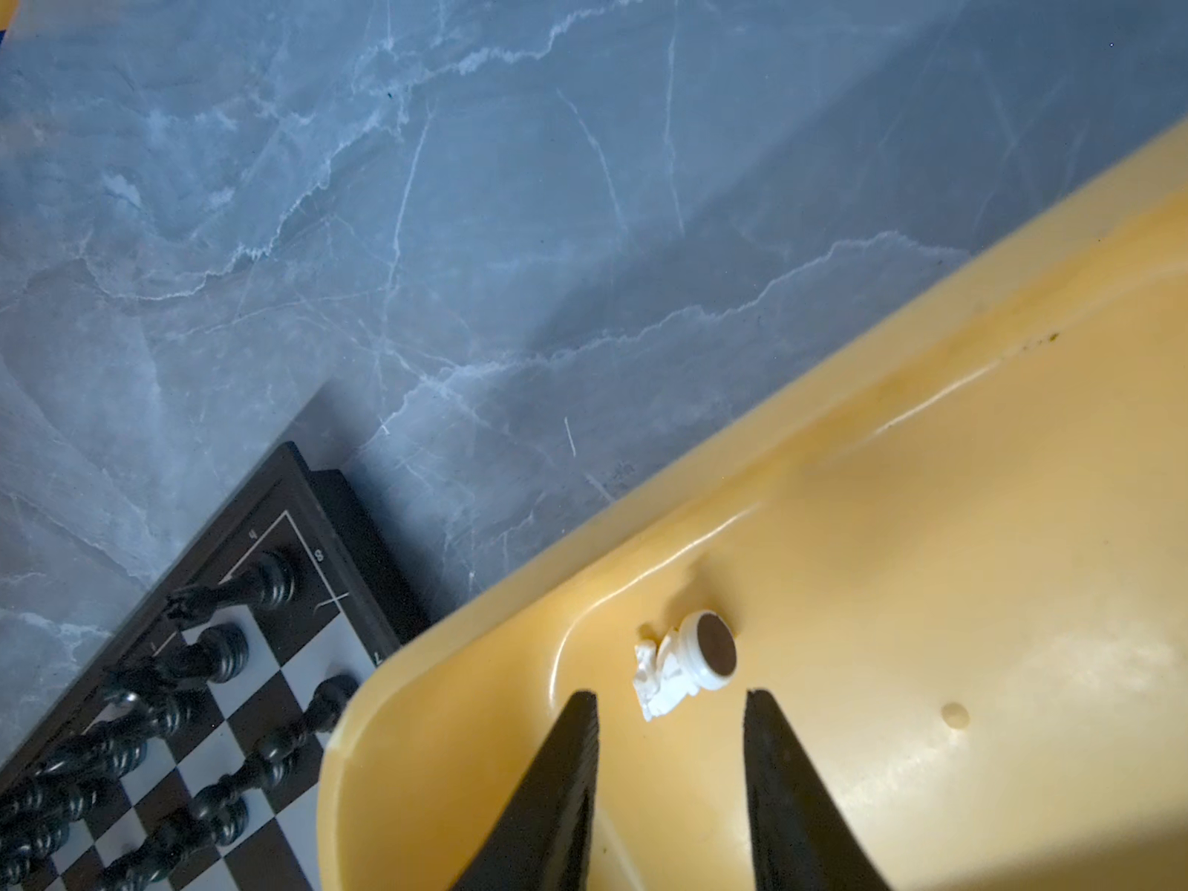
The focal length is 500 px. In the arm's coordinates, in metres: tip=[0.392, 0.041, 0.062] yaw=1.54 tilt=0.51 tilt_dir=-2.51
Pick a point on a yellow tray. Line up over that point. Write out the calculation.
Yellow tray: pixel (1054, 517)
Going straight down, the gripper lands at: (705, 640)
Offset right in the image ≈ 0.077 m
Offset up in the image ≈ 0.031 m
Image right, in the arm's axes = (cos(yaw), sin(yaw)) = (cos(1.54), sin(1.54)) = (0.031, 1.000)
Image up, in the arm's axes = (-sin(yaw), cos(yaw)) = (-1.000, 0.031)
Move = offset right * image right + offset up * image up = 0.077 * (0.031, 1.000) + 0.031 * (-1.000, 0.031) = (-0.029, 0.078) m
Target = tip + move = (0.392, 0.041) + (-0.029, 0.078) = (0.363, 0.119) m
Distance to move = sqrt((-0.029)^2 + 0.078^2) = 0.083 m
Lined up before the move (within 0.02 m)? 0.083 >= 0.02, so no
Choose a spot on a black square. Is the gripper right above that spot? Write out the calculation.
Black square: pixel (263, 864)
Going straight down, the gripper lands at: (705, 640)
Offset right in the image ≈ -0.158 m
Offset up in the image ≈ -0.097 m
Image right, in the arm's axes = (cos(yaw), sin(yaw)) = (cos(1.54), sin(1.54)) = (0.031, 1.000)
Image up, in the arm's axes = (-sin(yaw), cos(yaw)) = (-1.000, 0.031)
Move = offset right * image right + offset up * image up = -0.158 * (0.031, 1.000) + (-0.097) * (-1.000, 0.031) = (0.092, -0.161) m
Target = tip + move = (0.392, 0.041) + (0.092, -0.161) = (0.484, -0.120) m
Distance to move = sqrt(0.092^2 + (-0.161)^2) = 0.185 m
Lined up (within 0.02 m)? 0.185 >= 0.02, so no
